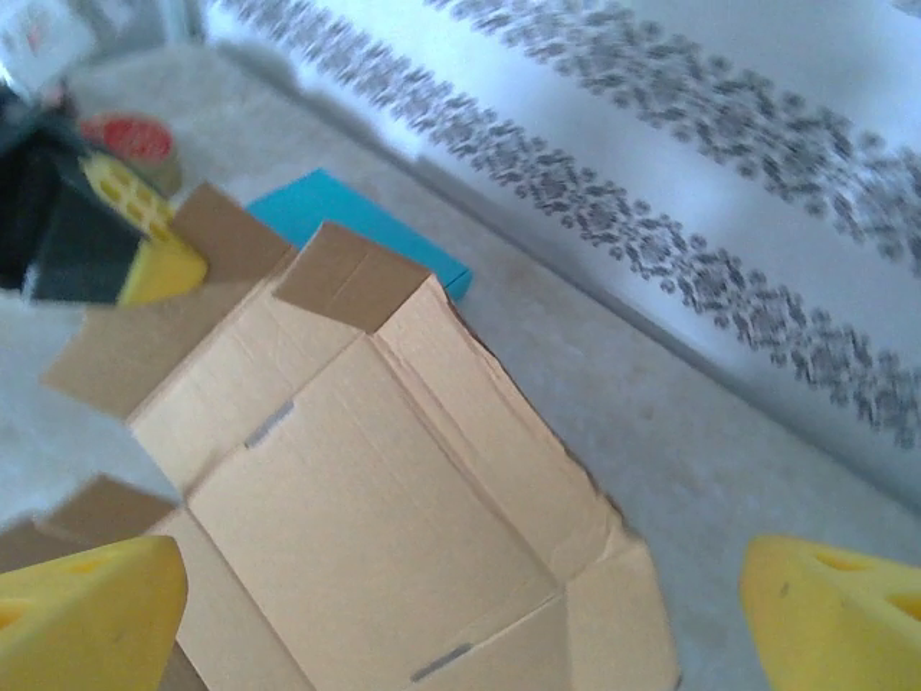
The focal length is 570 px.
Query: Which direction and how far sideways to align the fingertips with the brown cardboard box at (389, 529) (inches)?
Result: left: 1.4 in
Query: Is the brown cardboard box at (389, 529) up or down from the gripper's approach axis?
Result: down
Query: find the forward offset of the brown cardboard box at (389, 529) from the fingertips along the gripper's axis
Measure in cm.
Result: 14.0 cm
